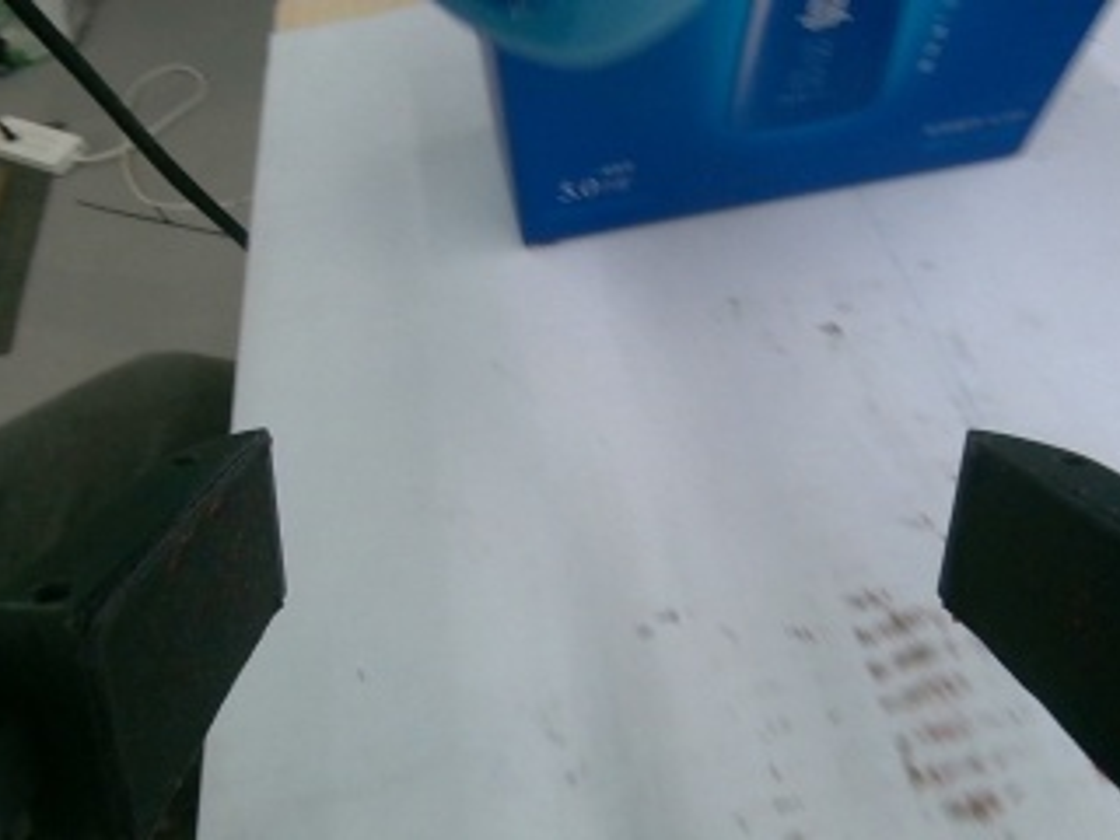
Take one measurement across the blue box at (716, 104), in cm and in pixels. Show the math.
True size ≈ 23.9 cm
Edge pixels: (510, 143), (1081, 37)
Size in the image = √((1081 - 510)² + (143 - 37)²) = 581 px
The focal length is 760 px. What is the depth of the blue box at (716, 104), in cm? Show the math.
Depth = focal length · true size / size in the image = 760 · 23.9 / 581 = 31.3 cm
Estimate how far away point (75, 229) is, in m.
1.42
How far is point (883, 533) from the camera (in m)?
0.27
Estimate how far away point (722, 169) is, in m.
0.34
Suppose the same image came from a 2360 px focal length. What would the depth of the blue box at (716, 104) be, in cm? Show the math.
Depth = focal length · true size / size in the image = 2360 · 23.9 / 581 = 97.1 cm
